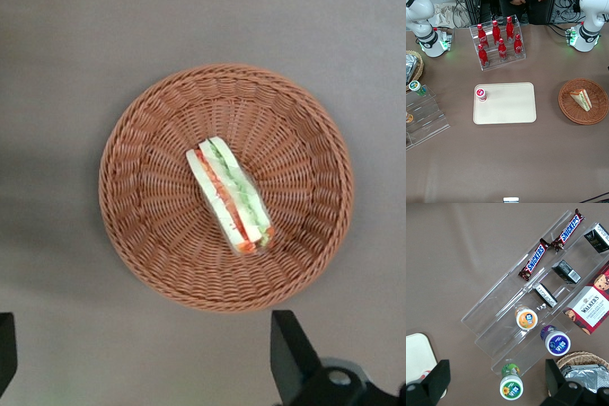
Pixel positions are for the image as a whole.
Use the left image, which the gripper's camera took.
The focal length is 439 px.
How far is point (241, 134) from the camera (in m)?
0.532
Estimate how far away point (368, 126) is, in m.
0.532
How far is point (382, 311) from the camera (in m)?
0.573
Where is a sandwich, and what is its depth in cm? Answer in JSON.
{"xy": [230, 194], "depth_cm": 46.8}
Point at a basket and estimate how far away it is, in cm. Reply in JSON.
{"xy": [150, 236], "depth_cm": 56.0}
